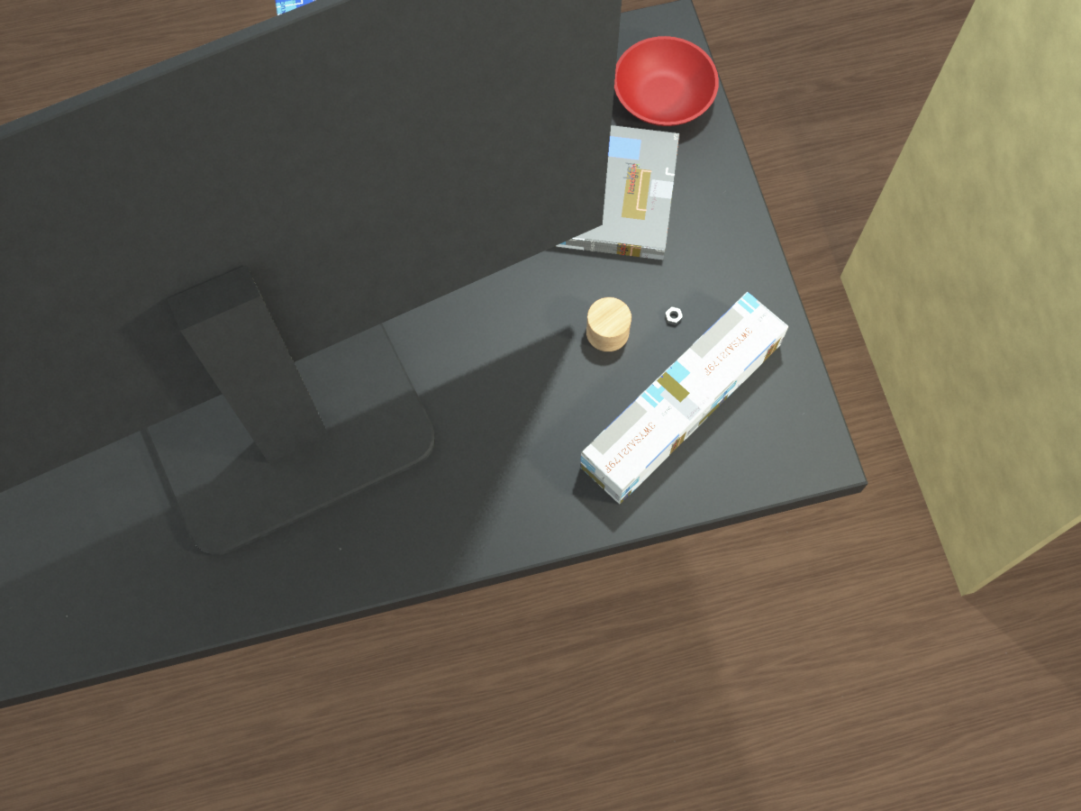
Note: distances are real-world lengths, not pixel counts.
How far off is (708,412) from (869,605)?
883 mm

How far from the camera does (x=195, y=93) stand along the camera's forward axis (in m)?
0.645

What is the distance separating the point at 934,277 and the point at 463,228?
94.6 centimetres

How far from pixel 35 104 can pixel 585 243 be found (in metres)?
1.408

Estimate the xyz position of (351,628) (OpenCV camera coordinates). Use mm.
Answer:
(-274, 324, 1807)

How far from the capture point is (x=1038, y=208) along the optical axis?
134.7 centimetres

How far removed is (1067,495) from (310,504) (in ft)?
2.935

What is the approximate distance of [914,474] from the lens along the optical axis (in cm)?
188.7

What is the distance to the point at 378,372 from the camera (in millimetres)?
1073

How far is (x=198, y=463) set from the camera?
1.045 m

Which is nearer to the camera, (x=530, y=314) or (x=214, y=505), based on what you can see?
(x=214, y=505)

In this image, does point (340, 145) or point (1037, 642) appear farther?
point (1037, 642)

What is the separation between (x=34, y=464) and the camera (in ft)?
3.000

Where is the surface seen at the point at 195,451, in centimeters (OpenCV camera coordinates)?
(-29.0, 3.9, 104.8)

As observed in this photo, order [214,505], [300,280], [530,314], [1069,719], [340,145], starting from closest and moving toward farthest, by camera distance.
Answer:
[340,145] < [300,280] < [214,505] < [530,314] < [1069,719]

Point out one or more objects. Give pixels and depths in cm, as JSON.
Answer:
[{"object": "bowl", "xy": [666, 80], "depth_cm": 118.6}, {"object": "box", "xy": [682, 397], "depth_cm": 103.0}]

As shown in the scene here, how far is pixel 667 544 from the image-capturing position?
6.067ft

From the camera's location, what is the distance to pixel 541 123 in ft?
2.719
